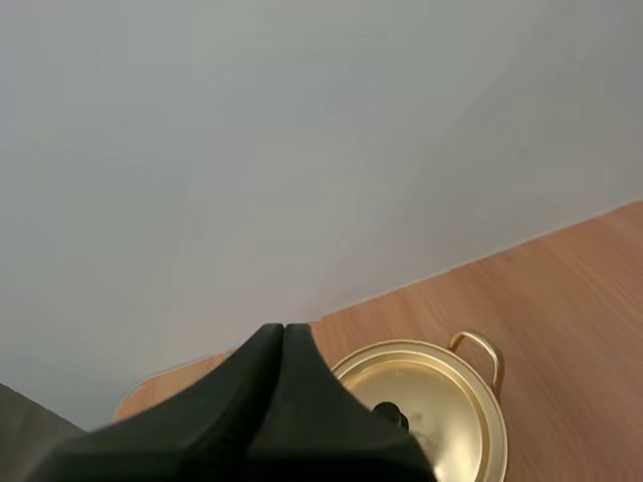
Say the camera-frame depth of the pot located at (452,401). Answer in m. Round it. ~0.32 metres
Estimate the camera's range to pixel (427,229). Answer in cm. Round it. ~46 centimetres
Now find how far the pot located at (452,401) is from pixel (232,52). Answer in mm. ~330 millimetres
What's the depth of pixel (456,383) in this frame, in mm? ~331 millimetres
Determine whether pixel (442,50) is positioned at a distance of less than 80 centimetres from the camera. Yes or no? Yes
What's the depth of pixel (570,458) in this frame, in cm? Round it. ~32 centimetres
